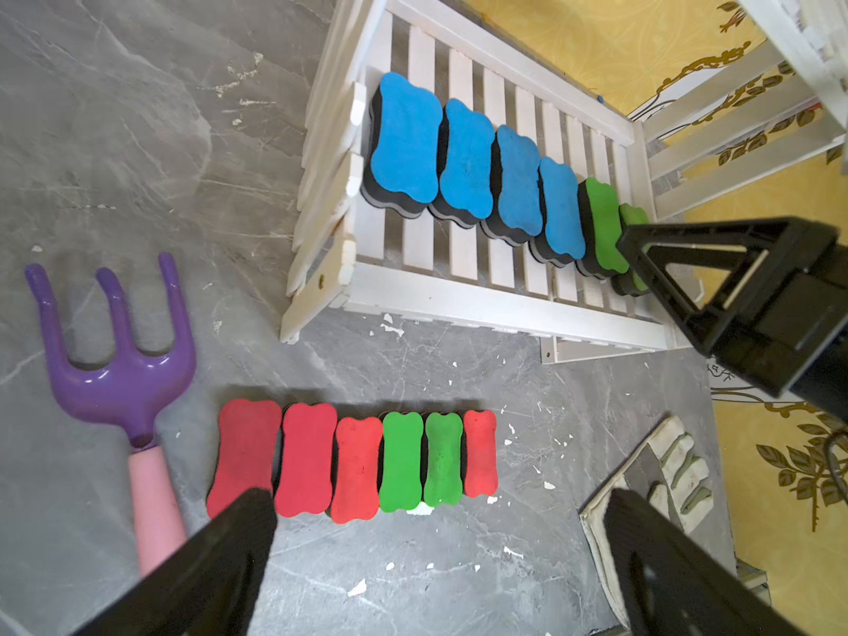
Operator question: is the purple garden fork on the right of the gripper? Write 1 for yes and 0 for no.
0

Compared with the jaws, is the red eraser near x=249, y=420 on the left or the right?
Left.

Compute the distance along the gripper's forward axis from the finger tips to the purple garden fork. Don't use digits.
Eleven centimetres.

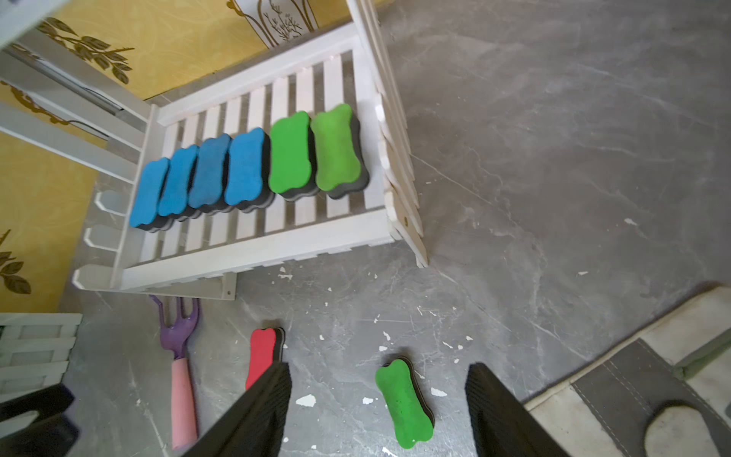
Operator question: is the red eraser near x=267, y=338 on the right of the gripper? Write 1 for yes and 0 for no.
0

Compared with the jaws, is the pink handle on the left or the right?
Left.

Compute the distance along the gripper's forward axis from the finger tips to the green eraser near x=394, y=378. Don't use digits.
Eleven centimetres.

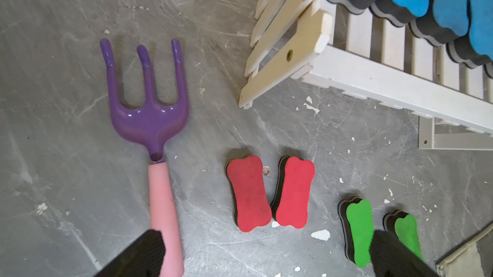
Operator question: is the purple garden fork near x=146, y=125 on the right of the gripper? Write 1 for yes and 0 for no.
0

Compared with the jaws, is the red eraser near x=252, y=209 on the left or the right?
Left.

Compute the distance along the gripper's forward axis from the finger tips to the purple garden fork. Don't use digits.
Thirteen centimetres.

